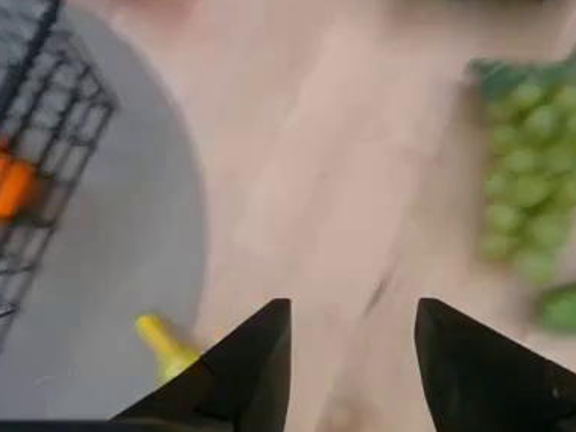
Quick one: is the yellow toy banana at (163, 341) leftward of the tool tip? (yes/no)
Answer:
yes
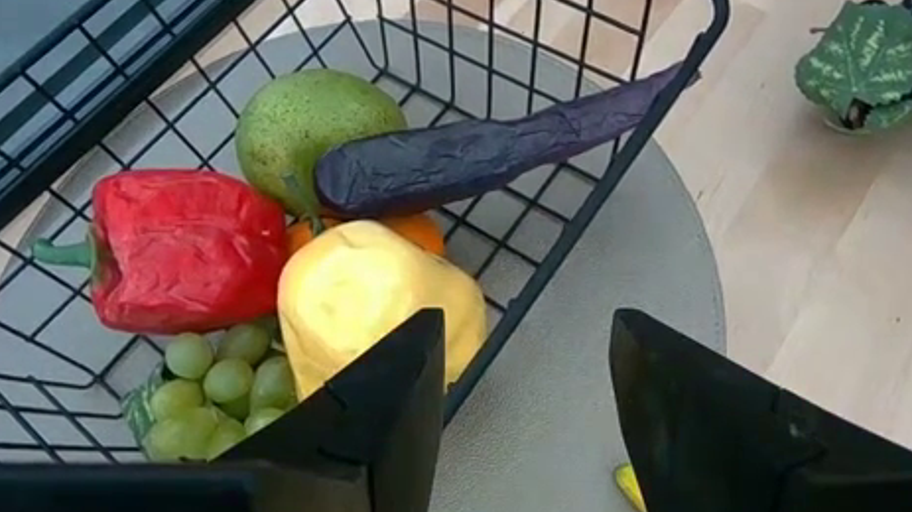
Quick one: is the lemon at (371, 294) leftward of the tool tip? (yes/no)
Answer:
yes
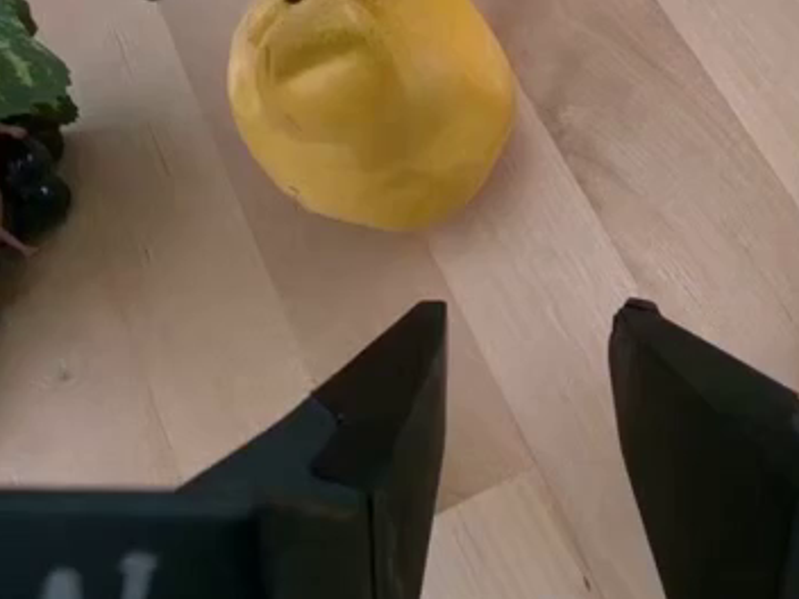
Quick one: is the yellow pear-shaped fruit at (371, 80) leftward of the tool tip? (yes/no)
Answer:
yes
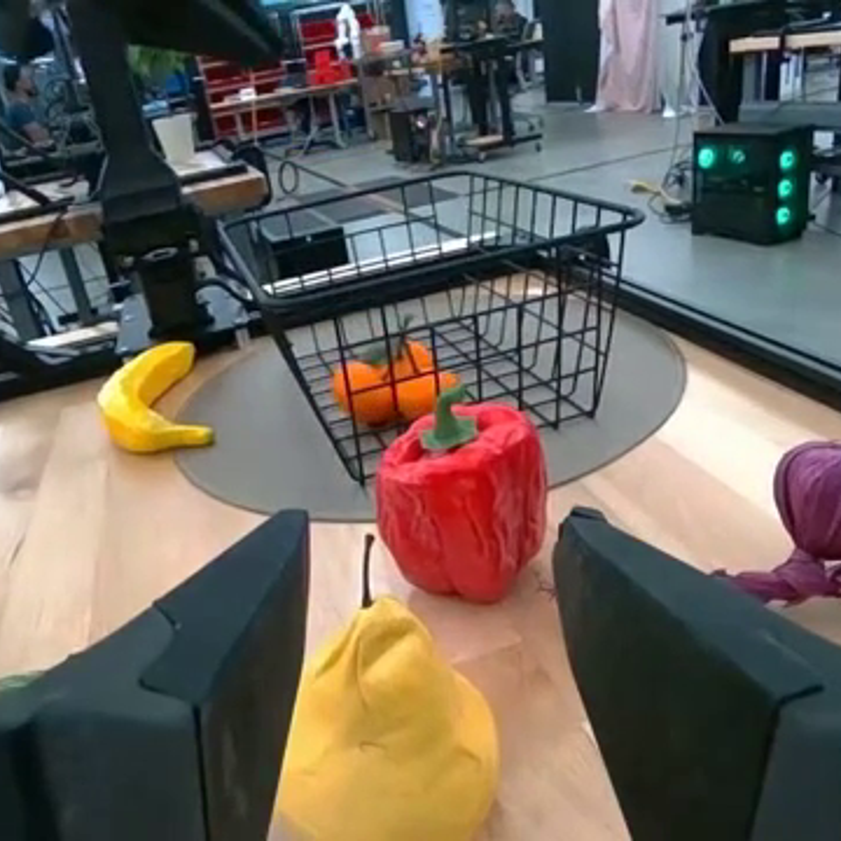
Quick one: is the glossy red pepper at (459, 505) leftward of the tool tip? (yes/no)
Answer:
no
